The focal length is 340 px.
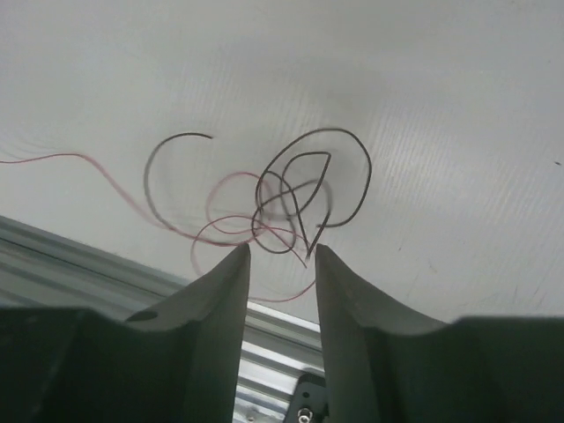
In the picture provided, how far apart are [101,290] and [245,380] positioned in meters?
0.164

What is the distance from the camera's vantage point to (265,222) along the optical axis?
290mm

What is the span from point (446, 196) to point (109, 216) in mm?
288

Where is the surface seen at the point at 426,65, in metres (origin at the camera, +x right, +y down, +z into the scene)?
(0.099, -0.105, 0.248)

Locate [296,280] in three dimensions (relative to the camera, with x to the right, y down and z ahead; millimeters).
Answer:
(7, 59, 297)

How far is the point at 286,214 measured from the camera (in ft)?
0.935

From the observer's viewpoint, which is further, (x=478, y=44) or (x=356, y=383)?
(x=478, y=44)

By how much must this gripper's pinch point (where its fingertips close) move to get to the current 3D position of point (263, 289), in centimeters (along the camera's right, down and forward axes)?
(-2.1, 5.1, 15.5)

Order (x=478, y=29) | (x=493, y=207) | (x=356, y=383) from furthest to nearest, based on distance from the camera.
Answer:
(x=493, y=207), (x=478, y=29), (x=356, y=383)

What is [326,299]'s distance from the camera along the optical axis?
11.4 cm

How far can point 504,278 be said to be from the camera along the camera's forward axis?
0.270 m

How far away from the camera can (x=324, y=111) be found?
0.263 metres

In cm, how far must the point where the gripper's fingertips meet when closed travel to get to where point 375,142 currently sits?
14.9

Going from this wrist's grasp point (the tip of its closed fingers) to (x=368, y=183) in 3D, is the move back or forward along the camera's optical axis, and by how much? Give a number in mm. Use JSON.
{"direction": "forward", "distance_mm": 120}

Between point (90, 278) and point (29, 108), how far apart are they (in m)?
0.163

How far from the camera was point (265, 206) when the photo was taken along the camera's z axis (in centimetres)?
28.6

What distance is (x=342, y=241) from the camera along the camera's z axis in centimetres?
28.2

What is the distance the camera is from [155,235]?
1.012 ft

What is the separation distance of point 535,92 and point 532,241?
0.359 ft

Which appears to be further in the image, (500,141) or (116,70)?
(116,70)

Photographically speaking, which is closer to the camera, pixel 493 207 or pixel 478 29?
pixel 478 29

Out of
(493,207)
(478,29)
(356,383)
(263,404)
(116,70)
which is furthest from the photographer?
(263,404)

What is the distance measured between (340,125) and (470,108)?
9.3cm

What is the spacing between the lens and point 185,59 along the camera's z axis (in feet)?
0.892

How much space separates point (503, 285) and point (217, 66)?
28.5 centimetres

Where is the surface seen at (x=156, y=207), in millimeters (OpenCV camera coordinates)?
(-117, -4, 302)

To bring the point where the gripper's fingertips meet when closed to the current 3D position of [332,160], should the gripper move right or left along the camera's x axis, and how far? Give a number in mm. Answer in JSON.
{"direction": "right", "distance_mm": 36}
